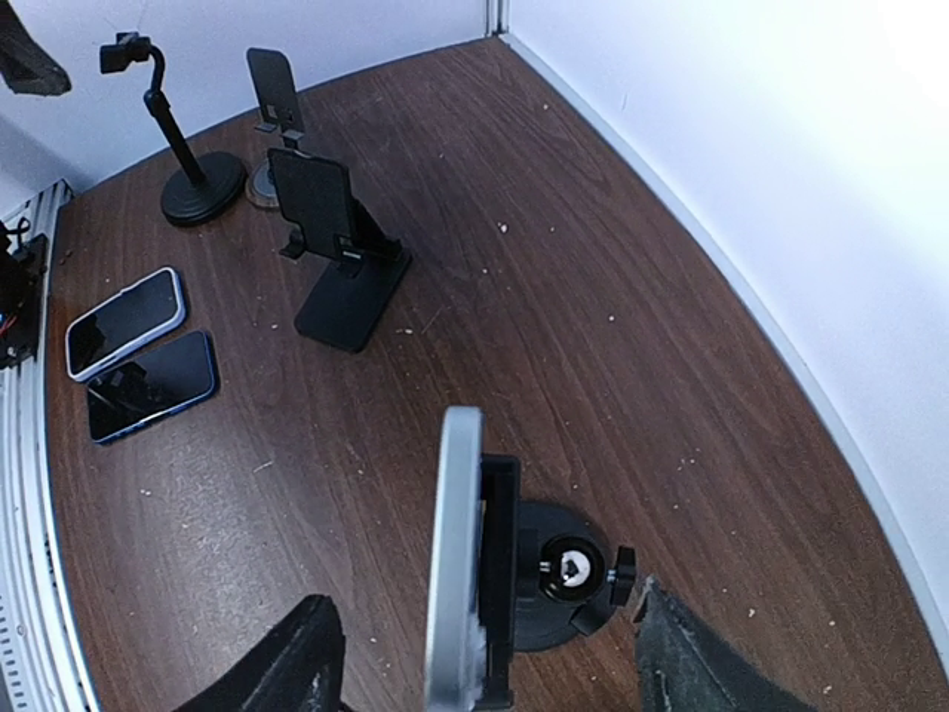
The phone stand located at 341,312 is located 37.3 centimetres from the end effector's fingertips.
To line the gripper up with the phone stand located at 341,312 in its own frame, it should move 12.6 centimetres to the left and 5.4 centimetres down.
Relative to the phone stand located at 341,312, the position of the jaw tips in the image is lower.
